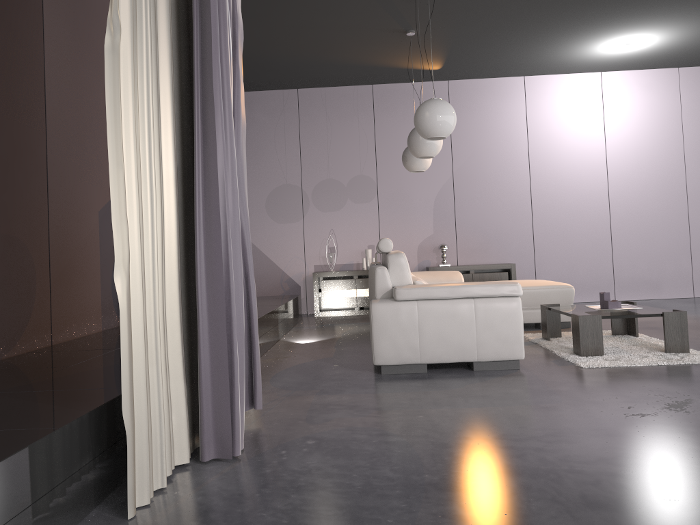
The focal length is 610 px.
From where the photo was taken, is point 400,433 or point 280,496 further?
point 400,433

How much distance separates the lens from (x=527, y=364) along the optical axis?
12.6 feet

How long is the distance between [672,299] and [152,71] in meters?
7.48

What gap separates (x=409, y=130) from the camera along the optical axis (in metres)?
8.01

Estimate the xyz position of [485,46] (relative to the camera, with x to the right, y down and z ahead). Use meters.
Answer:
(1.50, -2.07, 6.73)

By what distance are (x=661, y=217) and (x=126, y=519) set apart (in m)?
7.74

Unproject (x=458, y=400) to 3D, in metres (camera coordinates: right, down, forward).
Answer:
(0.54, 0.83, 3.00)

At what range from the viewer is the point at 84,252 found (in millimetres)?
3994

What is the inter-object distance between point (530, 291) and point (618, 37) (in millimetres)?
3193

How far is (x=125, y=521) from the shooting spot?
1.76 m

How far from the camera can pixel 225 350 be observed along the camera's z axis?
88.3 inches

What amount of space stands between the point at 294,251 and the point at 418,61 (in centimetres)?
287

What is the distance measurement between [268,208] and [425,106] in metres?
4.13

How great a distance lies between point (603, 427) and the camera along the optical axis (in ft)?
8.06

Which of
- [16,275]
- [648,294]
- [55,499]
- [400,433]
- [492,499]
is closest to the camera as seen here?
[55,499]

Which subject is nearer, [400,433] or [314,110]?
[400,433]

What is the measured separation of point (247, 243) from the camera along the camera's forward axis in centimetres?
283

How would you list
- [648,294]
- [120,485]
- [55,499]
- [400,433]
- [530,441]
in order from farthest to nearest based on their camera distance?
[648,294] → [400,433] → [530,441] → [120,485] → [55,499]

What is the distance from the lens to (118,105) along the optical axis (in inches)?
72.8

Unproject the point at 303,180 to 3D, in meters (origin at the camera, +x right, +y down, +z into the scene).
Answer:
(-0.62, -0.70, 8.03)

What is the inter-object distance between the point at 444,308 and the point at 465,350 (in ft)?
0.92

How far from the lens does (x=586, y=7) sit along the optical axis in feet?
18.9

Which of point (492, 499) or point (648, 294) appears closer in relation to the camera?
point (492, 499)
